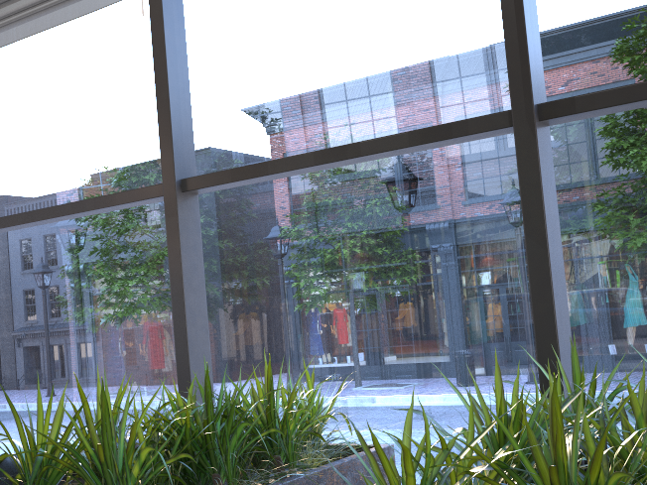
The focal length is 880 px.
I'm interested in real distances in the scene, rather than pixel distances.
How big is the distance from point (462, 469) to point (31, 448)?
1.40 meters

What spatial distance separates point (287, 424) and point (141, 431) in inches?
29.4

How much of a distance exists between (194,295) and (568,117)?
7.42 ft

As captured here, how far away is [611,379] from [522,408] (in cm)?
86

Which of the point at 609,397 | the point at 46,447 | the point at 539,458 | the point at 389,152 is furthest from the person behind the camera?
the point at 389,152

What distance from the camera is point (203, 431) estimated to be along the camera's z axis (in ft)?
10.9

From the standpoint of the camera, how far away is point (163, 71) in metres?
5.07

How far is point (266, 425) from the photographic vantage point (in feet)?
12.4

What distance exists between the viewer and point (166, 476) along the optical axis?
303cm

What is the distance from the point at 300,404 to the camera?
4.27 m

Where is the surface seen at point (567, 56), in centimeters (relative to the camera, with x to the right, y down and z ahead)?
(562, -432, 2106)

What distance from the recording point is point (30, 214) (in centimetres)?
571

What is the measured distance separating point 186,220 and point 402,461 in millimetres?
2882

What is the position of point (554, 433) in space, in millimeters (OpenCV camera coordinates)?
(550, 460, 2148)

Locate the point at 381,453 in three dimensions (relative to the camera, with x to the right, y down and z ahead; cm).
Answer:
(15, 54, 226)

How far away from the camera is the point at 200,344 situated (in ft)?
16.5

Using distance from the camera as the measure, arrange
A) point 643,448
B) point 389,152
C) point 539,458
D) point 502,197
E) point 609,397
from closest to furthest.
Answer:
point 539,458
point 643,448
point 609,397
point 389,152
point 502,197

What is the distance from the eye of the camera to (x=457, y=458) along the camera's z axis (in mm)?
2401

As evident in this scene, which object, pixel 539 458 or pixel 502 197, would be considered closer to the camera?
pixel 539 458

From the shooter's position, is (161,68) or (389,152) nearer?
(389,152)

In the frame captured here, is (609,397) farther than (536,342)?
No

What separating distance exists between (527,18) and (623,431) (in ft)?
6.53

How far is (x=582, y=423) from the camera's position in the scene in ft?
7.65
